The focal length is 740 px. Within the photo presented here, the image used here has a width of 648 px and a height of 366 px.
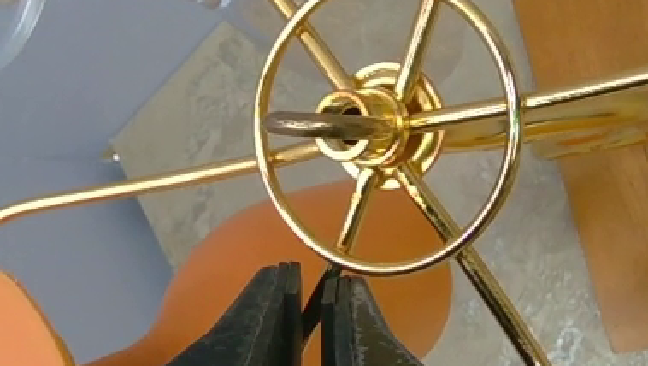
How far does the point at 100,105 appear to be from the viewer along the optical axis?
608 millimetres

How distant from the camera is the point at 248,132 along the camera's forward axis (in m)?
0.57

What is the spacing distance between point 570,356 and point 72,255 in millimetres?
387

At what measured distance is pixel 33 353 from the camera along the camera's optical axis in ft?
0.51

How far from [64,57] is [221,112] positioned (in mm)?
122

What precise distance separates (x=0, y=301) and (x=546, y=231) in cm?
34.7

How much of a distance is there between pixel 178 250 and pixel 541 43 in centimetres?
33.7

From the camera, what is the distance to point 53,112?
0.59 meters

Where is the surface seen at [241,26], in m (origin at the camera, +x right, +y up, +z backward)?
(-0.063, 0.122, -0.572)

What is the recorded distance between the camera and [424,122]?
14.1 cm

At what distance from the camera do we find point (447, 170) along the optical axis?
478mm

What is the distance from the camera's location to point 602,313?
1.352ft

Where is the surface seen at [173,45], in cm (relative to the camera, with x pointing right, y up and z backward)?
(-11.8, 10.9, -58.4)

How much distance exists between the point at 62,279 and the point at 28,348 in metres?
0.45

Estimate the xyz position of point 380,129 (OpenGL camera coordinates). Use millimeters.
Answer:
(11, 10, -138)

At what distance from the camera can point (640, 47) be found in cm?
40.1

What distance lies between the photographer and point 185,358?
9.6 cm
